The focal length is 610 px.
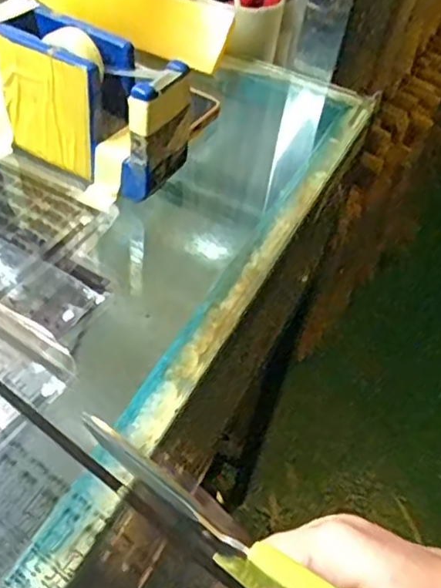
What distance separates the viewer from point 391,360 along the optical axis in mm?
1310

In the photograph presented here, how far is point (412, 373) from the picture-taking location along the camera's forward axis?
1.286m

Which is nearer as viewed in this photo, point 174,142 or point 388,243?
point 174,142

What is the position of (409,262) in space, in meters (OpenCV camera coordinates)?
(0.426, -0.071, 1.399)

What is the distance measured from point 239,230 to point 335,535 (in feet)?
1.370

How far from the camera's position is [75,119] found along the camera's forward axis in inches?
14.55

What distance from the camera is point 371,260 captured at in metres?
1.235

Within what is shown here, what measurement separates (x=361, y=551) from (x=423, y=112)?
1061 millimetres

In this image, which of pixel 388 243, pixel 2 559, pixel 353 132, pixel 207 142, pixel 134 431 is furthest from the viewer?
pixel 388 243

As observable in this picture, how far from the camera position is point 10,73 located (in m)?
0.373

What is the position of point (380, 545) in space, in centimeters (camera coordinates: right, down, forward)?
(6.4, 10.0, 24.6)

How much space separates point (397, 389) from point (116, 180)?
1.038 metres

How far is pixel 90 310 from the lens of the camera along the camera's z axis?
0.323 meters

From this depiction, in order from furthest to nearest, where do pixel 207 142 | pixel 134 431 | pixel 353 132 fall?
1. pixel 207 142
2. pixel 353 132
3. pixel 134 431

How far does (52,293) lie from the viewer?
1.077 ft

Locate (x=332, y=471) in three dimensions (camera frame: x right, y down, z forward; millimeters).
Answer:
(205, 325, 1126)

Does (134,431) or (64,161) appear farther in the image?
(64,161)

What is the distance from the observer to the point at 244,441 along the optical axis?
100.5cm

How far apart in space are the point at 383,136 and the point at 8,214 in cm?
71.4

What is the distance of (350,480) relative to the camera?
1125 mm

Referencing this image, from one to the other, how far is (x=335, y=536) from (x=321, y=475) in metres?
0.905

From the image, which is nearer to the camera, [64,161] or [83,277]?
[83,277]

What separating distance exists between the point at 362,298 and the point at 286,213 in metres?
0.923
